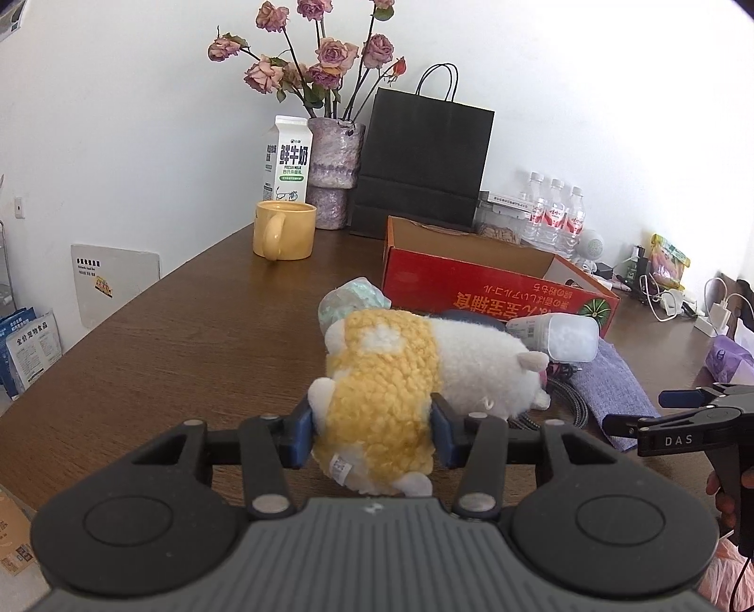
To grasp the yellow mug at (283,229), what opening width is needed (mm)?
Probably around 93mm.
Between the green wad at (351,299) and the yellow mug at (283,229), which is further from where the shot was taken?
The yellow mug is farther.
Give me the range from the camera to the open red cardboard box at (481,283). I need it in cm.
Roughly 40cm from the viewpoint.
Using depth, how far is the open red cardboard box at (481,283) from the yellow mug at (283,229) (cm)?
approx 28cm
